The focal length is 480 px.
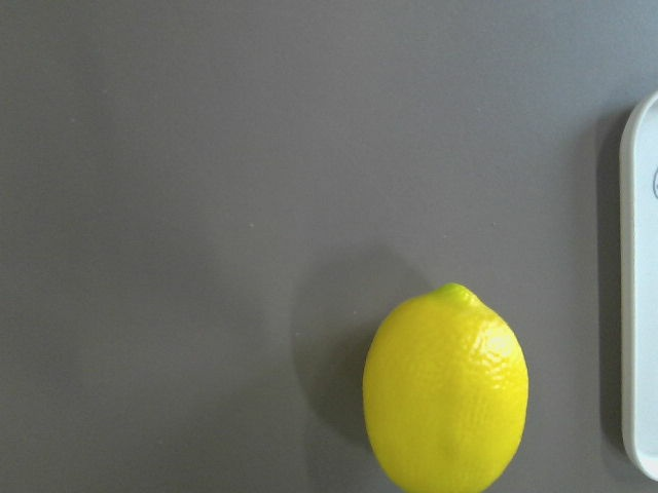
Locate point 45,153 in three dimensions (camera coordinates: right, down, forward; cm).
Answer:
(-10.3, -3.5, 17.3)

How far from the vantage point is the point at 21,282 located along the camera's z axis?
6.86 inches

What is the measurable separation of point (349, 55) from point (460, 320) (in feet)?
0.391

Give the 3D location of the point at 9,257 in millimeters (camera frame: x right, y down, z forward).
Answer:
(-116, 3, 173)

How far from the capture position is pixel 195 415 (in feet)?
0.648

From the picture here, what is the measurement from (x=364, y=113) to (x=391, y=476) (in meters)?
0.151

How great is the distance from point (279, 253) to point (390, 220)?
2.07 inches

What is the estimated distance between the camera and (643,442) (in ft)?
0.884

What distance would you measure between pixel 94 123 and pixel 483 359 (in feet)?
0.552

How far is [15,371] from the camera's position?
0.176 meters

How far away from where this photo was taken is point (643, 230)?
10.09 inches

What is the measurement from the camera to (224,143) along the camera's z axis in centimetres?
19.2

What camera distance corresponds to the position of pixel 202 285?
0.193m

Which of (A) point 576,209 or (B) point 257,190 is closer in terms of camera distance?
(B) point 257,190

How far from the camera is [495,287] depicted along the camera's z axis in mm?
235

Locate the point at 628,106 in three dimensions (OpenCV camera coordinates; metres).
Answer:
(0.157, -0.075, 0.249)

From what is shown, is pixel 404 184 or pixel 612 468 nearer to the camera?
pixel 404 184

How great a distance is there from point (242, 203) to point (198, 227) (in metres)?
0.020

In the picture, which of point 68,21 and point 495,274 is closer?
point 68,21

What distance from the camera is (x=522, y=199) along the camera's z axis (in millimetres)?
235

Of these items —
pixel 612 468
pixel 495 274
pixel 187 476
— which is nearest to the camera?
pixel 187 476

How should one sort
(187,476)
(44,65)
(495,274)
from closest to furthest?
(44,65)
(187,476)
(495,274)

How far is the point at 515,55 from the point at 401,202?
0.298ft
